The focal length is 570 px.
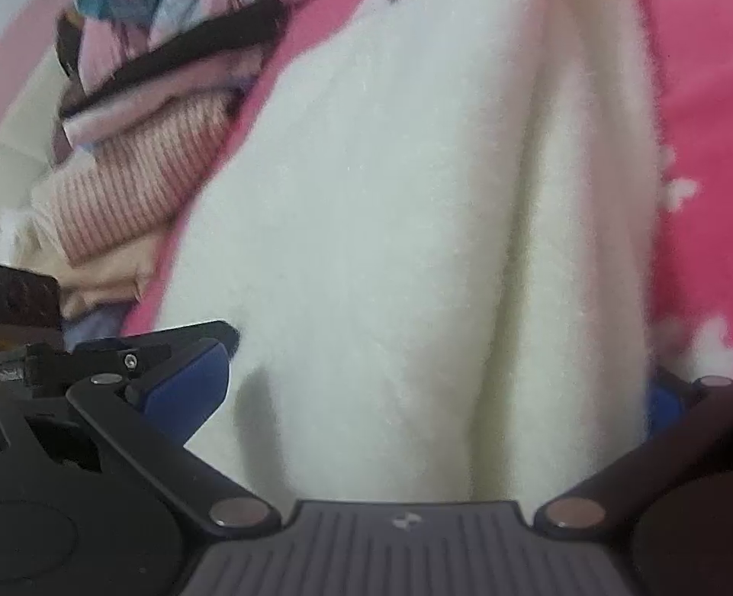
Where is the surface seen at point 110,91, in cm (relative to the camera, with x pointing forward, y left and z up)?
(62.1, 32.3, 24.3)

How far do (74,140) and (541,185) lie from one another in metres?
0.687

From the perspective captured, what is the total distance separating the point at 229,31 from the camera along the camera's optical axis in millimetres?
612

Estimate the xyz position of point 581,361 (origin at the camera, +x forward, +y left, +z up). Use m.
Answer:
(0.098, -0.039, -0.012)

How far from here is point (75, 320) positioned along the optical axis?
72.3 centimetres

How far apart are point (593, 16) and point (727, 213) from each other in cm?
8.4

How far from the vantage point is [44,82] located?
137.1 cm

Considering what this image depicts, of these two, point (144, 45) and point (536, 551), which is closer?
point (536, 551)

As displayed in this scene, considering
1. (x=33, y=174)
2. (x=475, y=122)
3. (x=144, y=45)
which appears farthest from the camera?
(x=33, y=174)

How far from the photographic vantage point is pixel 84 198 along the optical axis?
66.3 cm

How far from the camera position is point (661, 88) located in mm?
143

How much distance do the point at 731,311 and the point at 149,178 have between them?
27.06 inches

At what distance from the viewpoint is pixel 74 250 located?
0.667 m

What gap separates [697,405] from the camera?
0.259ft

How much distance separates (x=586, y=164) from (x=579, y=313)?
0.037 meters

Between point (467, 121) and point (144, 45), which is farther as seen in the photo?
point (144, 45)

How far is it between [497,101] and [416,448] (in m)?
0.077

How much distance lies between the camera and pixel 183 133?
651 millimetres

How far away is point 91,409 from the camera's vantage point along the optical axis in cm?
8.3

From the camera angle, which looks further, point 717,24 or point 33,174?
point 33,174

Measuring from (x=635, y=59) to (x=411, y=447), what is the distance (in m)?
0.130

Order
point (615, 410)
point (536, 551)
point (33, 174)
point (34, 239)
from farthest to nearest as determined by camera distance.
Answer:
point (33, 174) → point (34, 239) → point (615, 410) → point (536, 551)

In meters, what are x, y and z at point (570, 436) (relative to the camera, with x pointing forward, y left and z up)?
(0.094, -0.035, -0.025)
